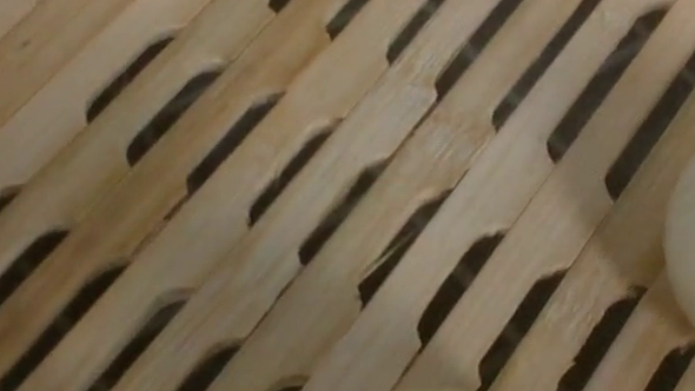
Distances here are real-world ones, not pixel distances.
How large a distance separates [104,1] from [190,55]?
23 millimetres

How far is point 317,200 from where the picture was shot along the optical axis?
21.6 centimetres

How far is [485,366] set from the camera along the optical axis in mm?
200

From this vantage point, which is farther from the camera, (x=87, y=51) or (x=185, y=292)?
(x=87, y=51)

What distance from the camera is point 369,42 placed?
0.779ft

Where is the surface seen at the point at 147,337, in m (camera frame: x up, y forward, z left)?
(-0.027, 0.203, 0.038)

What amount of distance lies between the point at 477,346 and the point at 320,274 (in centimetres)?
3.3

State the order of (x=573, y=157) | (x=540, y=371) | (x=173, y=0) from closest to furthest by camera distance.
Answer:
(x=540, y=371)
(x=573, y=157)
(x=173, y=0)

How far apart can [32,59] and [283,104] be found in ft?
0.18

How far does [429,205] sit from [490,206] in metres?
0.01

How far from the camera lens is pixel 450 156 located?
22.2cm

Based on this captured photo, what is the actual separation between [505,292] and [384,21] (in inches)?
2.79

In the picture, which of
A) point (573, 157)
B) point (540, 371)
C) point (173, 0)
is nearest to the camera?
point (540, 371)

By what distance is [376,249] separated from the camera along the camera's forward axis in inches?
8.28

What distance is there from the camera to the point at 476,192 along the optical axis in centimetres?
21.7

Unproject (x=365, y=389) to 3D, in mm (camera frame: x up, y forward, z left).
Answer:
(-36, 194, -3)

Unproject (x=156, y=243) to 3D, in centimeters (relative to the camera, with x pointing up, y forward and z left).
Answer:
(-0.9, 21.1, 3.8)

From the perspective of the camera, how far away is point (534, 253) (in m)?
0.21

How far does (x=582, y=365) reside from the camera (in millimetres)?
199

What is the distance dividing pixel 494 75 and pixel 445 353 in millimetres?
67

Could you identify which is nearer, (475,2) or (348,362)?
(348,362)

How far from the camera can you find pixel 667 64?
9.24 inches

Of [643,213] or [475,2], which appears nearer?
[643,213]
